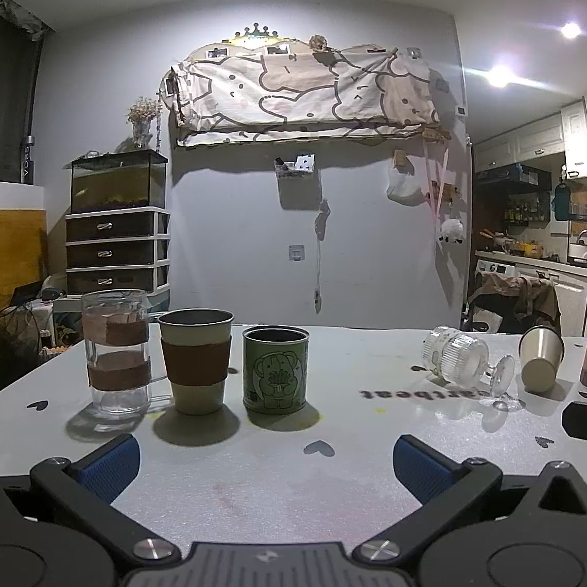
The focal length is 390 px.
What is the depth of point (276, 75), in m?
1.126
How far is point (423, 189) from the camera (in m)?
1.226
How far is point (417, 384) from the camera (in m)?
0.497
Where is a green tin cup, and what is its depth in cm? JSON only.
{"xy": [276, 377], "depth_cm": 40.2}
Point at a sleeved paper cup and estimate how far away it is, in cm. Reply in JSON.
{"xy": [195, 367], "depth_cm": 38.0}
